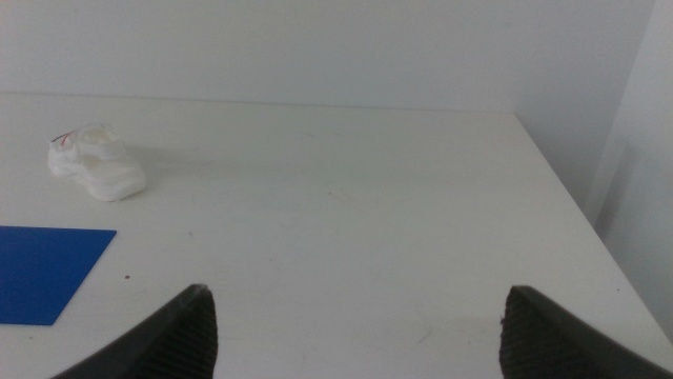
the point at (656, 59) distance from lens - 0.563 metres
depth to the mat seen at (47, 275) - 0.343 metres
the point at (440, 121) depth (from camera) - 0.613 metres
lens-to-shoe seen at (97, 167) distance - 0.438 metres
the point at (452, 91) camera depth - 0.632 metres
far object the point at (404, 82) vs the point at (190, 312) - the point at (404, 82)
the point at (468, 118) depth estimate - 0.628 metres
